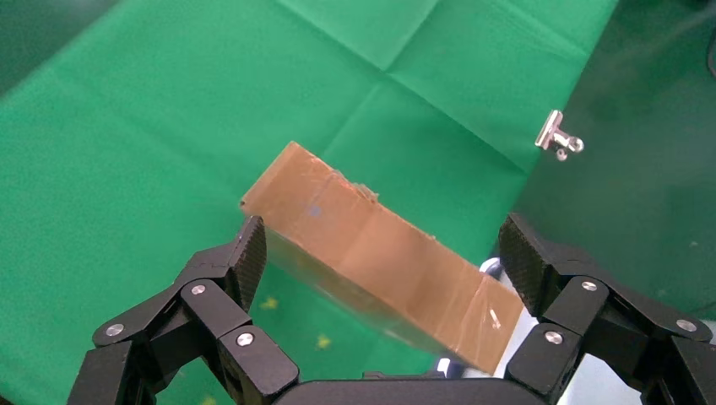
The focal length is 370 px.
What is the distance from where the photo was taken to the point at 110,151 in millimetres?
413

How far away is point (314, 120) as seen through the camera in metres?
0.495

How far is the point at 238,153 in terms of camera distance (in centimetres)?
45.5

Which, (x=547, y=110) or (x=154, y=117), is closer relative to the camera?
(x=154, y=117)

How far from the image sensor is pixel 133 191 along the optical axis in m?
0.411

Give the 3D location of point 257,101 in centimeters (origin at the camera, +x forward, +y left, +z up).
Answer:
(47.7, 13.1, 13.7)

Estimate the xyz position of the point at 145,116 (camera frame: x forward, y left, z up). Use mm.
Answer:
(432, 252, 108)

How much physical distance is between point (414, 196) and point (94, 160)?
0.388 m

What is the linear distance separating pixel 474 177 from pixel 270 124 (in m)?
0.299

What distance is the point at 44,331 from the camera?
1.186 ft

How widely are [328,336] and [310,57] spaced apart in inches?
14.71

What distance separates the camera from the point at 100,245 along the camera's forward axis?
39.1 cm

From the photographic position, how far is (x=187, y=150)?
0.438 metres

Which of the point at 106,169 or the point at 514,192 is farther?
the point at 514,192

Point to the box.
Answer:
(380, 271)

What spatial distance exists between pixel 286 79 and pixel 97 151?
241mm

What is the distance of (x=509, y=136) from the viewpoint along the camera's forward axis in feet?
1.877
